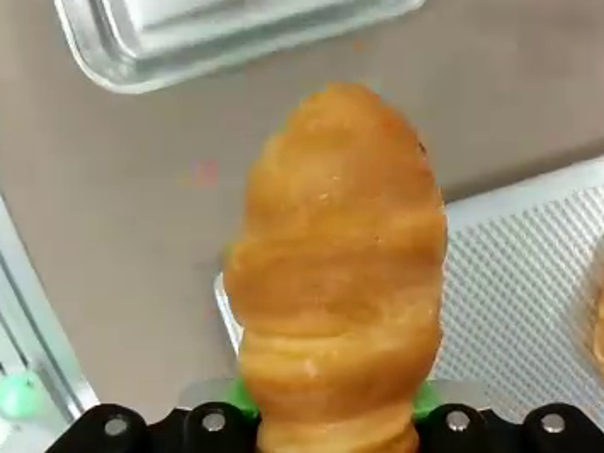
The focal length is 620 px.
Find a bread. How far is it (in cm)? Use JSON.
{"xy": [336, 261], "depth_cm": 10.0}
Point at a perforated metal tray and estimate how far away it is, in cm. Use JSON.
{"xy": [536, 244], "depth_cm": 41.6}
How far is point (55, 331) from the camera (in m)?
0.530
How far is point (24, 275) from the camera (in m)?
0.510
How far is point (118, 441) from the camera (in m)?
0.094
